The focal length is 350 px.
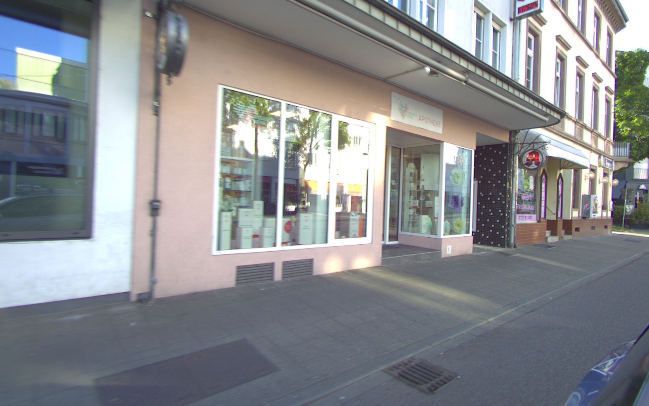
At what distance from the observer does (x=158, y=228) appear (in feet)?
13.8

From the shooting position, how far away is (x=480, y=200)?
11.4 meters

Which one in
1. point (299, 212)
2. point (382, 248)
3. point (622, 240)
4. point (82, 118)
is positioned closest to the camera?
point (82, 118)

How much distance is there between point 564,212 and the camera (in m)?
14.1

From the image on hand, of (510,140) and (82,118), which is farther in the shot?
(510,140)

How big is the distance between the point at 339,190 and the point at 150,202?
3509mm

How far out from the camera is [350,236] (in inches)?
248

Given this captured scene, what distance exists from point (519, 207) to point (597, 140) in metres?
9.99

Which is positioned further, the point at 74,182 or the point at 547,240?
the point at 547,240

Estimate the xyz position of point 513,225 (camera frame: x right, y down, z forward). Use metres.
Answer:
(5.84, 0.66, 10.76)

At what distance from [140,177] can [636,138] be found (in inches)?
1118

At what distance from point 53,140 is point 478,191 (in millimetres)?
11131

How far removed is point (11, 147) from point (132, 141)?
1.12m

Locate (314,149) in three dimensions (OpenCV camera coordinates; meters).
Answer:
(-0.18, -0.90, 6.08)

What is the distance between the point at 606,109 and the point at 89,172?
75.4ft

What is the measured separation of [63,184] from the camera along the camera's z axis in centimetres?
379

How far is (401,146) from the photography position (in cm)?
927

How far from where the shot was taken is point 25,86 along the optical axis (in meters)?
3.56

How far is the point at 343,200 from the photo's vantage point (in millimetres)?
7145

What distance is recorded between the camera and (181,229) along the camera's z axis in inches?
174

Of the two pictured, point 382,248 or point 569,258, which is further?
point 569,258

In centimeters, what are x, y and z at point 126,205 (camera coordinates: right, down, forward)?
(-230, 3, 403)

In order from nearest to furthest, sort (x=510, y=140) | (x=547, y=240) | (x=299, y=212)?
(x=299, y=212), (x=510, y=140), (x=547, y=240)
